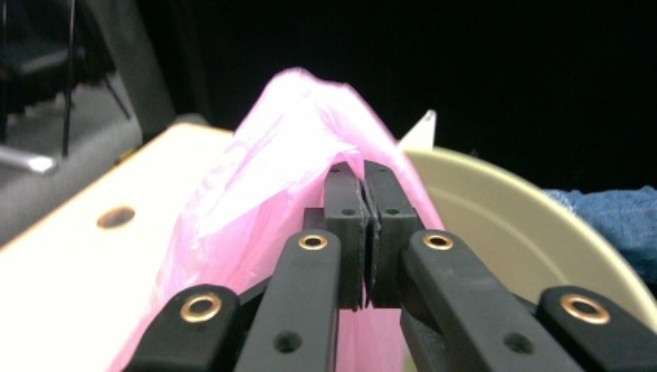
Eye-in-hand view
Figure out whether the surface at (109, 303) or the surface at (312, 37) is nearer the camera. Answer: The surface at (109, 303).
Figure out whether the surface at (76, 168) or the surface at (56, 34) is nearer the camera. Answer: The surface at (76, 168).
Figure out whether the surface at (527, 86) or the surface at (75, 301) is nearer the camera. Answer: The surface at (75, 301).
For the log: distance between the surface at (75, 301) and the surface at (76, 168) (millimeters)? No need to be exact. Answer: 1577 millimetres.
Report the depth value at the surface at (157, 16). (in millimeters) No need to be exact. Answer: 1301 millimetres.
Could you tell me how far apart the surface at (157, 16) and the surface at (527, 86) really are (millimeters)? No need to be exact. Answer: 1347 millimetres.
